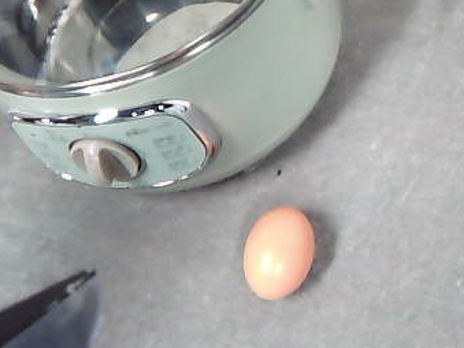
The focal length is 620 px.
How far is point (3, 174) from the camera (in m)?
0.48
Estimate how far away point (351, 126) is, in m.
0.44
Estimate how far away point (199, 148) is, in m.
0.36
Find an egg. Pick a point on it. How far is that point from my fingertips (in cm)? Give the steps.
Where the fingertips would meet: at (325, 287), depth ≈ 13.4 cm
Egg: at (281, 254), depth ≈ 36.7 cm
Forward = object depth - fingertip depth = 36.7 - 13.4 = 23.3 cm
Right of the fingertips ≈ -2.6 cm
Down from the fingertips ≈ 2.5 cm
Straight-line distance = √(forward² + right² + down²) = √(23.3² + (-2.6)² + 2.5²) = 23.6 cm
